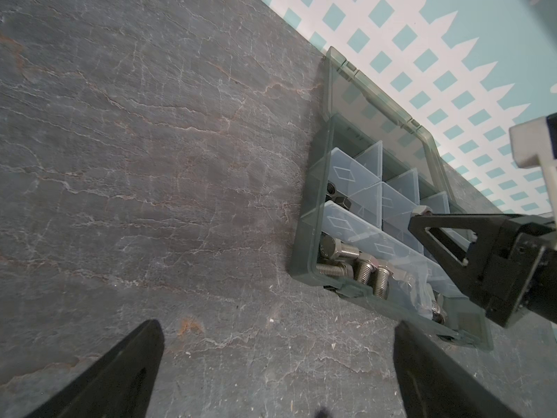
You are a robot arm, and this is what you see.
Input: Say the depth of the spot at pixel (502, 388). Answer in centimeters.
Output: 37.9 centimeters.
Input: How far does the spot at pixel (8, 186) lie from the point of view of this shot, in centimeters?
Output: 15.6 centimeters.
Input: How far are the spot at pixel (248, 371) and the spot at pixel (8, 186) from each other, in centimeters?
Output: 21.8 centimeters.
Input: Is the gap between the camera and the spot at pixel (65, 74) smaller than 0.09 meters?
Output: No.
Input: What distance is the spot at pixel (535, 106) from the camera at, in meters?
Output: 0.457 meters.
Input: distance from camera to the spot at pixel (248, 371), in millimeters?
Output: 199 millimeters.
